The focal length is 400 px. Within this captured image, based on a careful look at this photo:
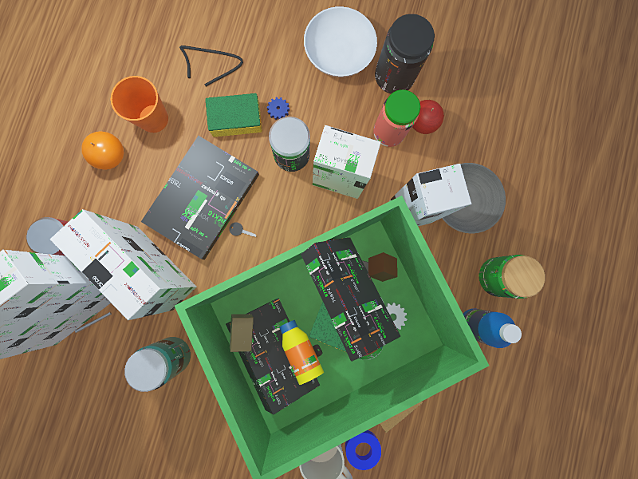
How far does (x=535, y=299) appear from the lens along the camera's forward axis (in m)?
0.814

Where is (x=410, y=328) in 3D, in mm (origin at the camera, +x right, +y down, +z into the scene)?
(181, 176, 798)

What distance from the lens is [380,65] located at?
79.3cm

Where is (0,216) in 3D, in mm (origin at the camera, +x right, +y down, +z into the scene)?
(-632, -45, 800)

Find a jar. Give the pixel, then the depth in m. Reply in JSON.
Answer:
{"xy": [512, 276], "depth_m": 0.709}

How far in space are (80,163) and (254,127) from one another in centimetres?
35.9

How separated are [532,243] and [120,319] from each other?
0.839m

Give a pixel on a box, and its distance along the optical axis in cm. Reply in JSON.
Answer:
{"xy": [123, 264], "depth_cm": 59.9}

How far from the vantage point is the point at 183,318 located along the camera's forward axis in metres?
0.624

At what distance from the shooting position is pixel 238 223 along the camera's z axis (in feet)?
2.652

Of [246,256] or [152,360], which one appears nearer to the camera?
[152,360]

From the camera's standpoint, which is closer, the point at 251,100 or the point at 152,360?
the point at 152,360

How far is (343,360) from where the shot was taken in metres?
0.788

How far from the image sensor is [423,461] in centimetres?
77.6

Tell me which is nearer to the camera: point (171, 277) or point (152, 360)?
point (152, 360)

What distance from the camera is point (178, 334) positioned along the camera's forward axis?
78.7 cm

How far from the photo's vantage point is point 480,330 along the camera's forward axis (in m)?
0.707

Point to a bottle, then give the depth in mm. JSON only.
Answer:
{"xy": [492, 327], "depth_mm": 685}

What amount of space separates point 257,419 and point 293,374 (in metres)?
0.110

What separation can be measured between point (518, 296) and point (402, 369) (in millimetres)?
251
